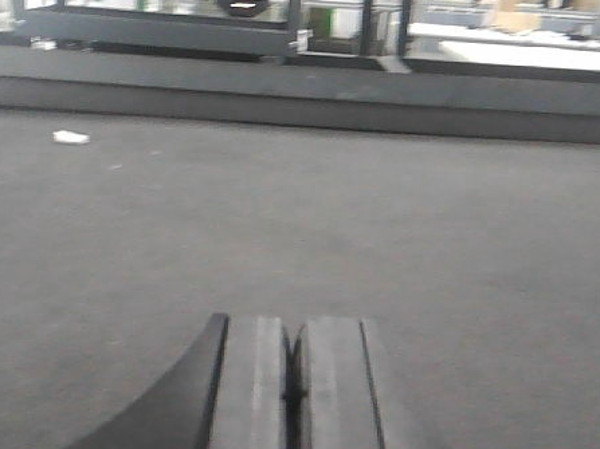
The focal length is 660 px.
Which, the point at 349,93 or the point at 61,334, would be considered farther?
the point at 349,93

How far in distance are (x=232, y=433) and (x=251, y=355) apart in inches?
0.79

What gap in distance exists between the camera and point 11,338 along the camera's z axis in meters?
0.378

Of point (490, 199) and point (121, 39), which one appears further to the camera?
point (121, 39)

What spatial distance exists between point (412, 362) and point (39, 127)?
22.97 inches

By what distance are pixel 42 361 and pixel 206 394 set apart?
0.305 metres

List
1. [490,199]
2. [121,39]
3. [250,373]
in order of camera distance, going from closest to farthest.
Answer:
[250,373] < [490,199] < [121,39]

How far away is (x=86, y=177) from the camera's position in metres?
0.642

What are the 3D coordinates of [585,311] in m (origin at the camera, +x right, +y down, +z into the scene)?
(0.198, 0.060, 0.470)

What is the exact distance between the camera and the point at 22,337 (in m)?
0.381

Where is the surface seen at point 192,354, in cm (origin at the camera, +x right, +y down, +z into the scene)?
(-1.7, 2.0, 10.3)

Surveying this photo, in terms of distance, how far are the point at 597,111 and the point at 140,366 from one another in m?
0.777

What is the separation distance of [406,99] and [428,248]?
0.396 metres

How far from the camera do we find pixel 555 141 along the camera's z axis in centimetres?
93.1

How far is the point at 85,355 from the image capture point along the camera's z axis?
1.210 feet

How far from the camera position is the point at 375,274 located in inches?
19.64

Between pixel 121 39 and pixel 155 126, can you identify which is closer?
pixel 155 126

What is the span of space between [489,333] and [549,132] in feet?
1.895

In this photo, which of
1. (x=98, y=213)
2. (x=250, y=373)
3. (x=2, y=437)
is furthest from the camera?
(x=98, y=213)

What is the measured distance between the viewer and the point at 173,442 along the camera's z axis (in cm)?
7.7

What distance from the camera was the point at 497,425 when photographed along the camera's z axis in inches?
13.57

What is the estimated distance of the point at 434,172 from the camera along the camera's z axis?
0.755 metres

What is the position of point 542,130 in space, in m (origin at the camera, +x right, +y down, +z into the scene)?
(0.333, -0.129, 0.925)
